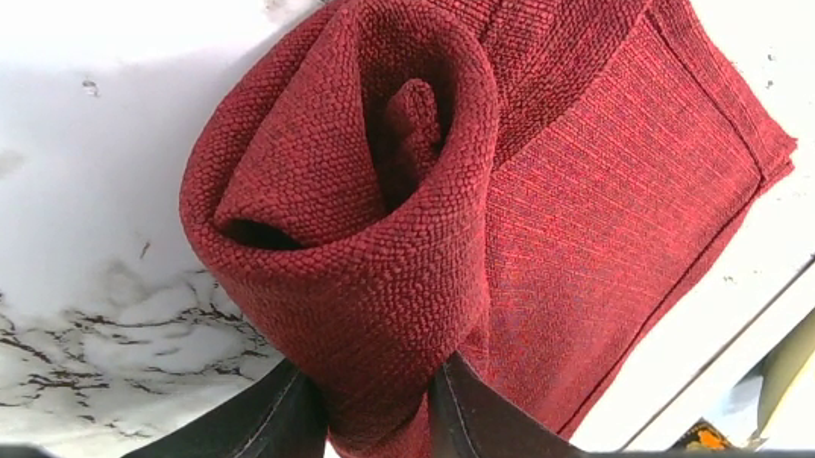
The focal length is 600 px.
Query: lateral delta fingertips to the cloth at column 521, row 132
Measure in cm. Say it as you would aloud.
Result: Right: three centimetres.
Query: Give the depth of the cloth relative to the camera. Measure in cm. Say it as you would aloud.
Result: Fourteen centimetres.
